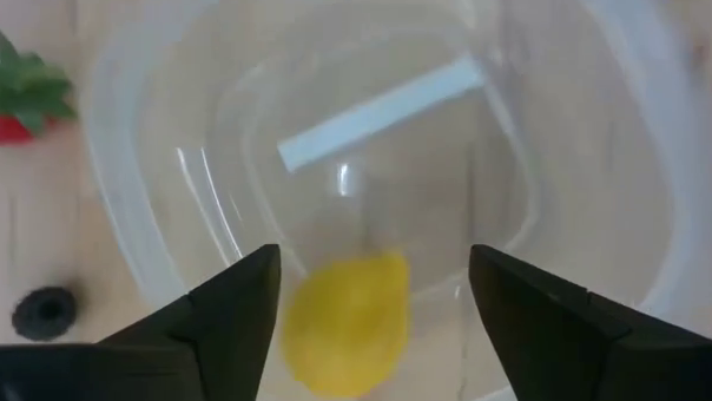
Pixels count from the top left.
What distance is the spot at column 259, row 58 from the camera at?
6.4 inches
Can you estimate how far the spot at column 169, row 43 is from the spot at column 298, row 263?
4.4 inches
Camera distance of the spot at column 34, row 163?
7.1 inches
